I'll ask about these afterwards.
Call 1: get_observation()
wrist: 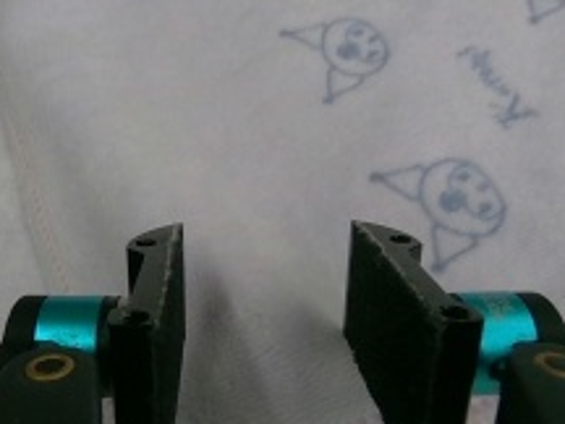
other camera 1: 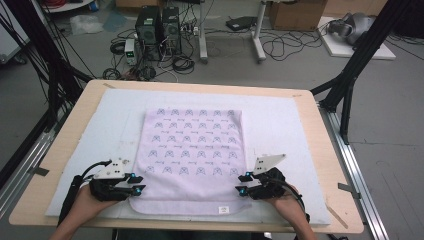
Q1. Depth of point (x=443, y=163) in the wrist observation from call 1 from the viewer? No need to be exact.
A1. 17 cm.

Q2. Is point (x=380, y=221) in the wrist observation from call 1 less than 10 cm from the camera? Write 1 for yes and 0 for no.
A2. 0

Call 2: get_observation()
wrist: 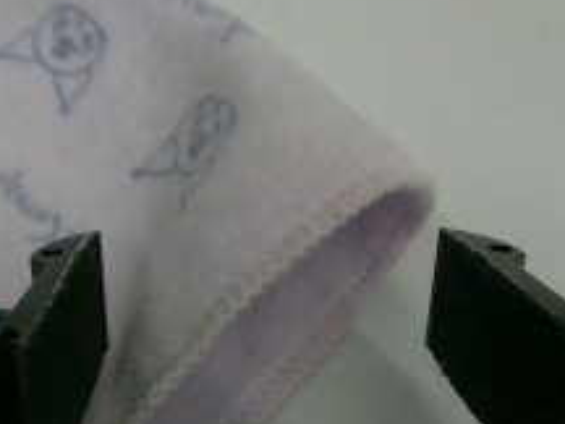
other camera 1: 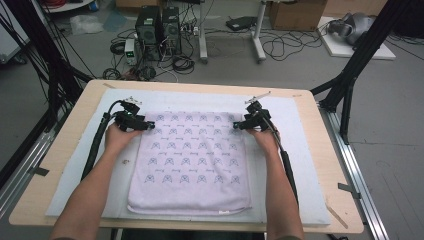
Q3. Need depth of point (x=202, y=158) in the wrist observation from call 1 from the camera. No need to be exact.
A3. 18 cm.

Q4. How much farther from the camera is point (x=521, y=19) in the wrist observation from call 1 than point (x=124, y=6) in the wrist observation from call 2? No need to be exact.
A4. 6 cm.

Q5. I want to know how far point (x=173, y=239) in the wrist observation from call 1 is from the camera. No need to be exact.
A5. 10 cm.

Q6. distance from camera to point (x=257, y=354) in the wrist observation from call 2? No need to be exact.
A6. 11 cm.

